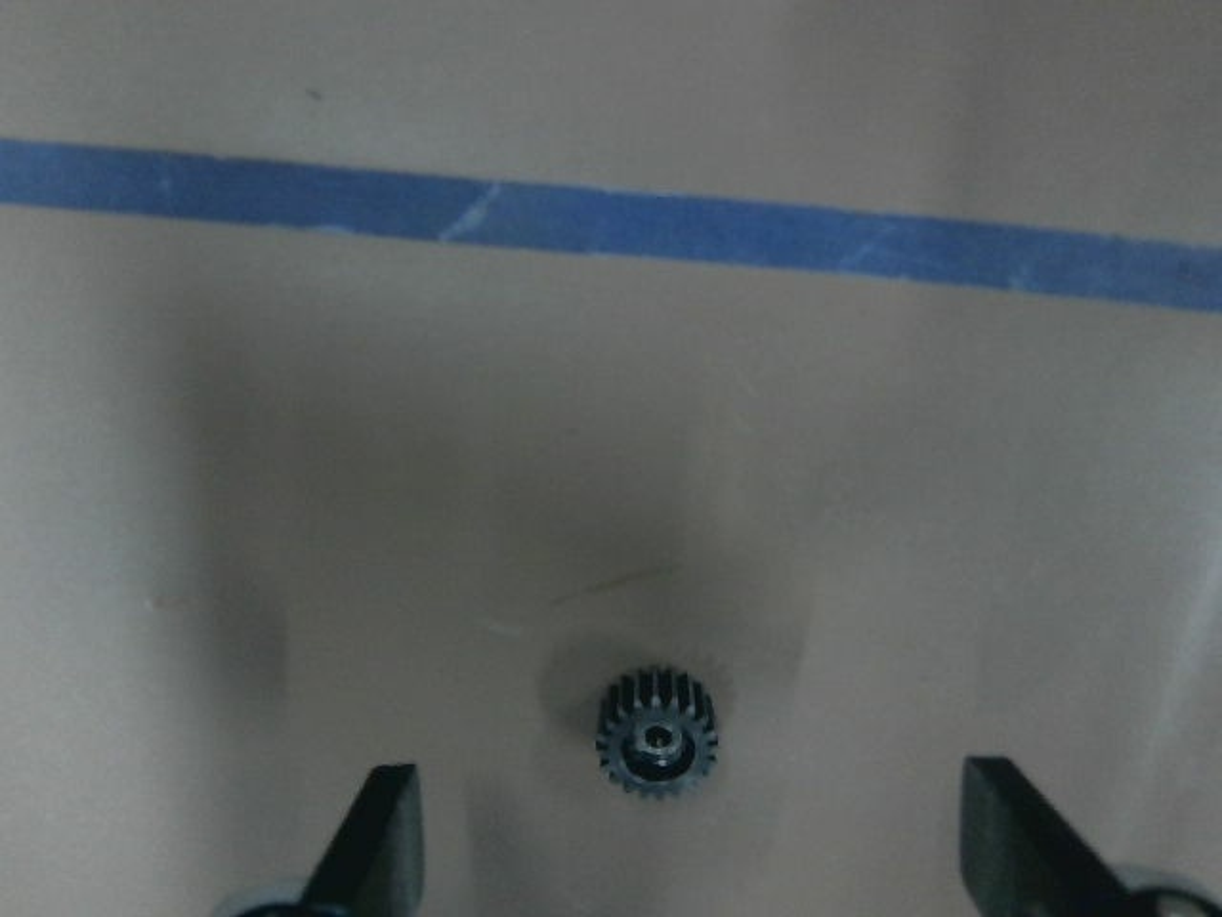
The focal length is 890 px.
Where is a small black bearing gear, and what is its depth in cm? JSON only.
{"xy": [655, 744], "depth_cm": 16.1}
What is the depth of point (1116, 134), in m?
0.133
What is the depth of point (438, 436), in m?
0.151
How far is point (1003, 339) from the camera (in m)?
0.143
